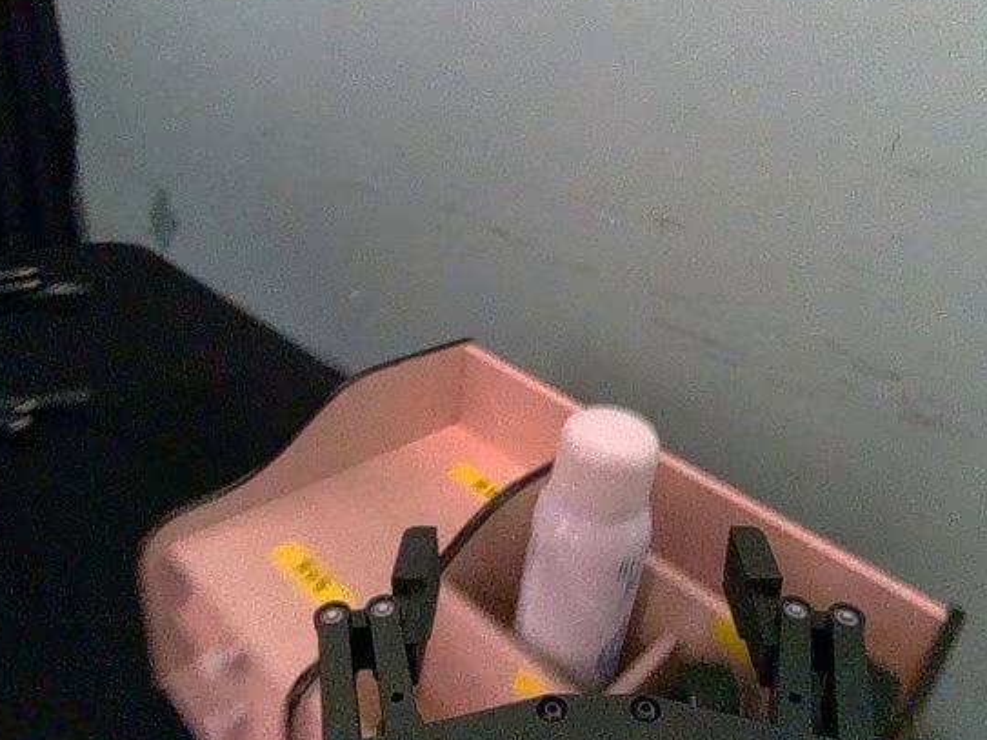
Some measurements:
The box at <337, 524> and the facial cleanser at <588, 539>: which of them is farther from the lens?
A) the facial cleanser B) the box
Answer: B) the box
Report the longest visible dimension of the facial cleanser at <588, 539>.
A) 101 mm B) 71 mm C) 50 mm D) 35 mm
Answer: A) 101 mm
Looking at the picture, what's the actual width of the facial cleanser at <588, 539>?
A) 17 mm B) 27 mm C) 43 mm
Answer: C) 43 mm
